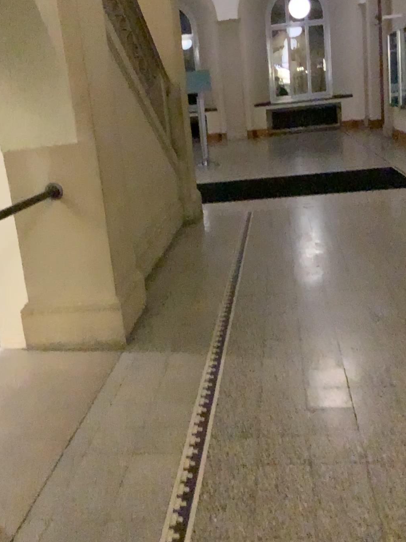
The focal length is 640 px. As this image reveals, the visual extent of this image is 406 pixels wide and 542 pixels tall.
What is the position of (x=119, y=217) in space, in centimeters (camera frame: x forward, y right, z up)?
(394, -52, 33)

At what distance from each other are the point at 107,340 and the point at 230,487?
5.26 feet

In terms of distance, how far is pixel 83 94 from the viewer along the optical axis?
134 inches

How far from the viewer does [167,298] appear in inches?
173

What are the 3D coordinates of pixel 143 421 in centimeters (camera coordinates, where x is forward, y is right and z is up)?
(281, -26, -65)

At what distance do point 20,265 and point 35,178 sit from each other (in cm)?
54

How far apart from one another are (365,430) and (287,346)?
2.99ft

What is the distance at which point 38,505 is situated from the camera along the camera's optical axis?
90.5 inches

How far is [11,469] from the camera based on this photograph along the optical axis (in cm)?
253

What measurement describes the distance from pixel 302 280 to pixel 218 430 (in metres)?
1.98

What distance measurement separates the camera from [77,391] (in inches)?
124

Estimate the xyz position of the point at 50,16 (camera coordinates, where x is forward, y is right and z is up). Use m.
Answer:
(3.14, -0.77, 1.28)

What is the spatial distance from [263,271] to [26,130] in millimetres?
2042

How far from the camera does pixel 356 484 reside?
7.37 feet

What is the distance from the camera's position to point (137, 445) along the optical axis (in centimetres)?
263

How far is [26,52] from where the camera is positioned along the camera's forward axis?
323 centimetres

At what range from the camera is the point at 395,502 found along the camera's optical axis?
7.01 ft

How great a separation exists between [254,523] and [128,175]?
2.99 meters
